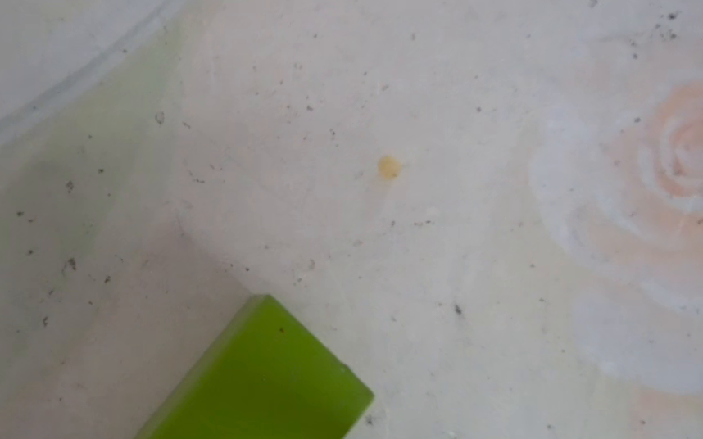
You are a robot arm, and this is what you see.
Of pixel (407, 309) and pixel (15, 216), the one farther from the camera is pixel (407, 309).
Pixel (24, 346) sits 119 millimeters from the camera.
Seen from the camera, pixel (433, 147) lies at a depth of 155 millimeters.
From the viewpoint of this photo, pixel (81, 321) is 124 millimeters away.
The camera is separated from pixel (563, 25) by 170 millimeters.
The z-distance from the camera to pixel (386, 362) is 145 millimeters.
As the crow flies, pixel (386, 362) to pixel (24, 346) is 91 millimeters.
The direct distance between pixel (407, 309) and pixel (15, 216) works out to 102 millimeters.
